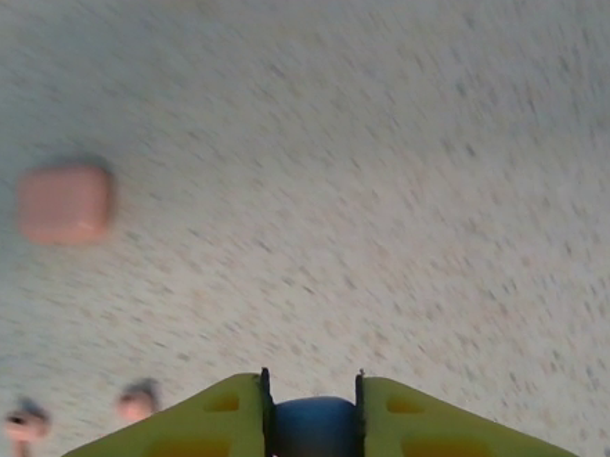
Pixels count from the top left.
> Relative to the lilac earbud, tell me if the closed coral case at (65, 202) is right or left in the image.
Left
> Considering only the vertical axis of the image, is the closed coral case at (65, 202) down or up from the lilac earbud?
Up
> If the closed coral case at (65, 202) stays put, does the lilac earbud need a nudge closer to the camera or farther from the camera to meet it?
Farther
